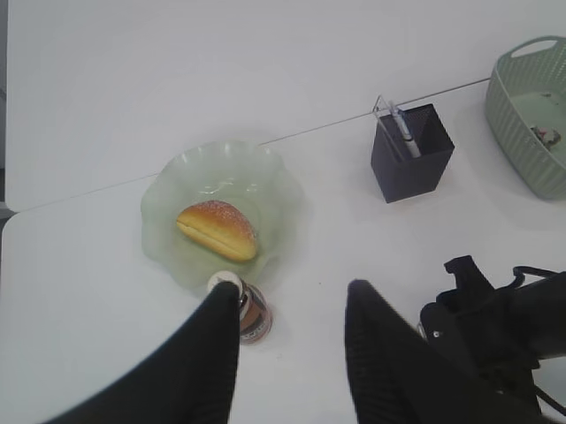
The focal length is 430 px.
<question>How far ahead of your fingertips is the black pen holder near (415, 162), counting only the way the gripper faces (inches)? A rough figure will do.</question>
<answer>about 16 inches</answer>
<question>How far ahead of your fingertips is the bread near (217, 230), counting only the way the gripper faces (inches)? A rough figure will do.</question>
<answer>about 16 inches</answer>
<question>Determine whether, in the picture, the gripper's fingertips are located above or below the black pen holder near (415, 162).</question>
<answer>below</answer>
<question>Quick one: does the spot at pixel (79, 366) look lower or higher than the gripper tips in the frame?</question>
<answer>lower</answer>
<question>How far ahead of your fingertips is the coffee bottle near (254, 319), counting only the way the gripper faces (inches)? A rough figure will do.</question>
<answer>about 11 inches</answer>
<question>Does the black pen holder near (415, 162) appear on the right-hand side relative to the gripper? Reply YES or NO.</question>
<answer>YES</answer>
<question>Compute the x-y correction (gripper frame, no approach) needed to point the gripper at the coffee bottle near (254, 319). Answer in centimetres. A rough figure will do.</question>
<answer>4 centimetres left, 21 centimetres down</answer>
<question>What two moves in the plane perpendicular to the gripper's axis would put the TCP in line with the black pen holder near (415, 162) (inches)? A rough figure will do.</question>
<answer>6 inches right, 3 inches down</answer>
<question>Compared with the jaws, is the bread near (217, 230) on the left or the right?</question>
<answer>left</answer>
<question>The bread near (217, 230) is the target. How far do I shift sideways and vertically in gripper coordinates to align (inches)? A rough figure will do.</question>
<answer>3 inches left, 6 inches down</answer>
